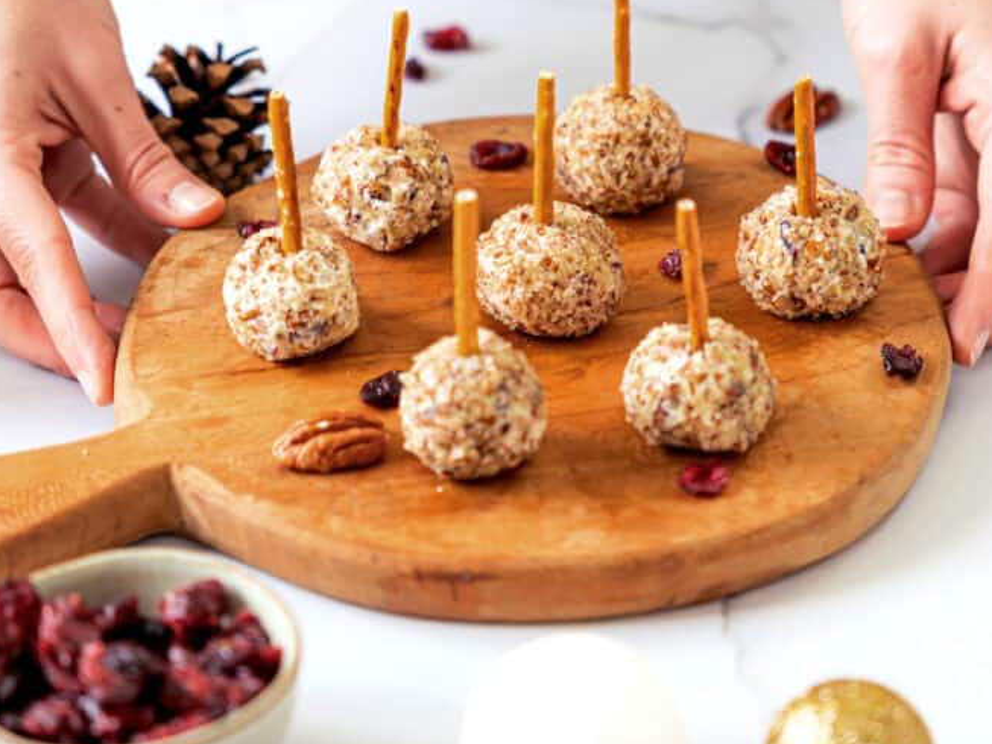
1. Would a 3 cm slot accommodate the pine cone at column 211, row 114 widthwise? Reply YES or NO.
NO
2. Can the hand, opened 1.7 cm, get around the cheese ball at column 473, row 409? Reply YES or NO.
NO
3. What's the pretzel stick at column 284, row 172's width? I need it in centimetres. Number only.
0.6
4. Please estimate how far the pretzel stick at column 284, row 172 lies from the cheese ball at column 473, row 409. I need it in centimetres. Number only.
11.0
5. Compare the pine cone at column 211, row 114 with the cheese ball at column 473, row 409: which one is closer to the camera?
cheese ball
